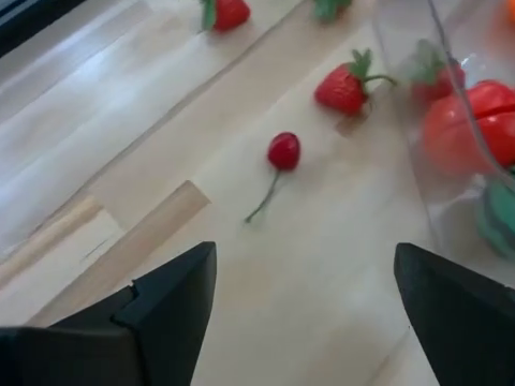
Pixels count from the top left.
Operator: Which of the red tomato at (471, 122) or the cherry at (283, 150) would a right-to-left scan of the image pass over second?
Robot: the cherry
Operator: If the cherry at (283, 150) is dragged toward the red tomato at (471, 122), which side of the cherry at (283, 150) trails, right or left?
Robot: left
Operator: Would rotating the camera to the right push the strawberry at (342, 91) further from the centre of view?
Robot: no
